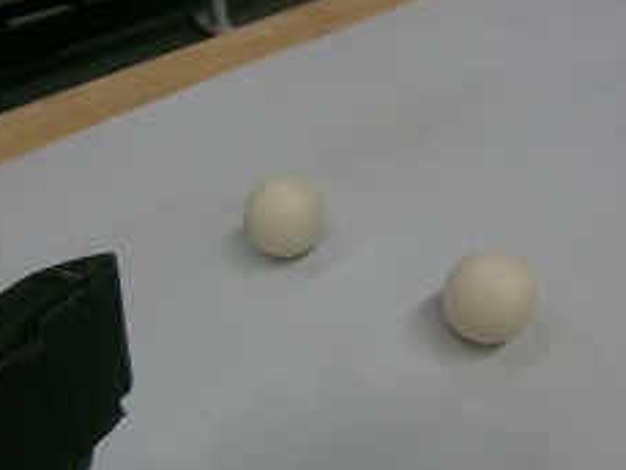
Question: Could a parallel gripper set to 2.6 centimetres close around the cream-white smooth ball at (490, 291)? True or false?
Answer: false

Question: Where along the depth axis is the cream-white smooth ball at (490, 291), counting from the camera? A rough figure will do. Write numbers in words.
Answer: twenty-four centimetres

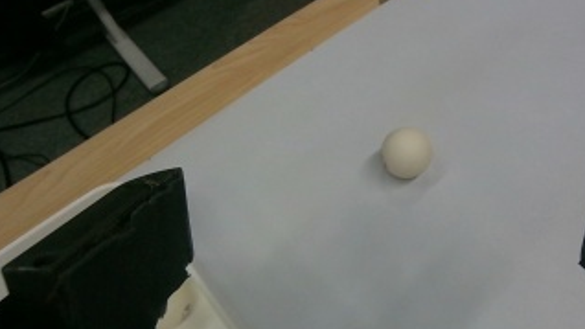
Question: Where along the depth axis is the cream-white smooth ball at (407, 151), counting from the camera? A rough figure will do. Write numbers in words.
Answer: thirty centimetres

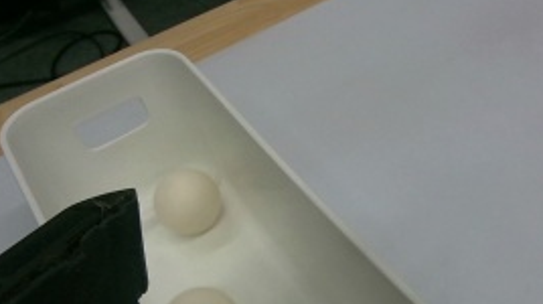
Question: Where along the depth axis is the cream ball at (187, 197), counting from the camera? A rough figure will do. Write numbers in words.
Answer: twenty-six centimetres

